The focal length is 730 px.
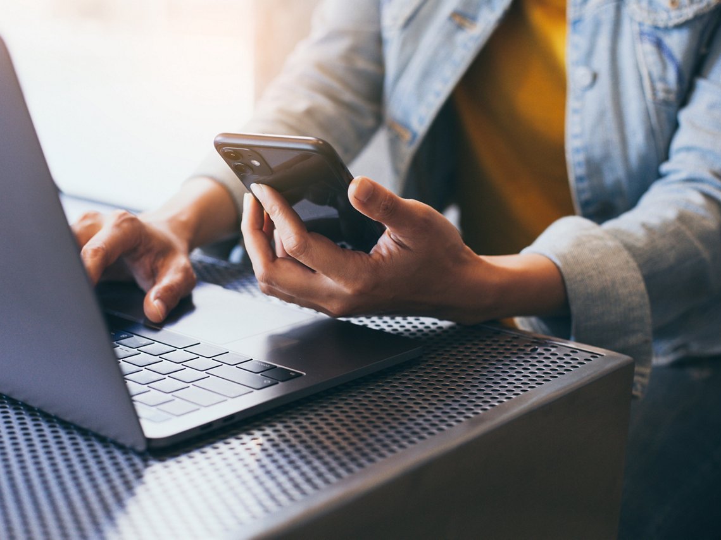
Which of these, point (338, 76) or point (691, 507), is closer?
point (691, 507)

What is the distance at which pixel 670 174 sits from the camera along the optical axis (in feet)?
2.71

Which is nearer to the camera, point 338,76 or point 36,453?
point 36,453

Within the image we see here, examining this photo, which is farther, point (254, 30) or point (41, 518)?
point (254, 30)

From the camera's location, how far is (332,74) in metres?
1.06

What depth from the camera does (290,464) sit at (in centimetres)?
37

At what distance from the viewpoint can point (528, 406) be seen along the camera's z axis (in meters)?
0.43

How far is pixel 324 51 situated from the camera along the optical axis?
3.52 feet

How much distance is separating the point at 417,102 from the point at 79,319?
745 mm

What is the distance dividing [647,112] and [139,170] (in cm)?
147

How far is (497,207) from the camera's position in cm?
107

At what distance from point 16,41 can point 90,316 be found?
2058 mm

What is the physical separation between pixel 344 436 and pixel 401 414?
4 cm

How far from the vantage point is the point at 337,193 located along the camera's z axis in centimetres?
50

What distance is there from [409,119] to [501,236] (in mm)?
224

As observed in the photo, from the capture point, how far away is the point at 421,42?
1.01m

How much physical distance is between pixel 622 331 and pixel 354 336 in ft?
0.87

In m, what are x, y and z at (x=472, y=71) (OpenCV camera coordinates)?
(0.16, -0.28, 1.04)

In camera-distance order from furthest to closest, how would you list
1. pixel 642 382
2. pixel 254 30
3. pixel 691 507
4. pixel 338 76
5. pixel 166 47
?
pixel 166 47
pixel 254 30
pixel 338 76
pixel 691 507
pixel 642 382

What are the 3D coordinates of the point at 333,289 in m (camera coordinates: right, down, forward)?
(-0.02, 0.01, 0.54)

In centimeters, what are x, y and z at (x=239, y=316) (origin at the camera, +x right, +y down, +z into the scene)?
(-10, 4, 58)

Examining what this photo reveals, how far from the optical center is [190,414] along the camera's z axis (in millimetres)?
403

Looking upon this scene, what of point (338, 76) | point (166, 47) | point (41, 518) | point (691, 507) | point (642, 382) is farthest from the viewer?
point (166, 47)
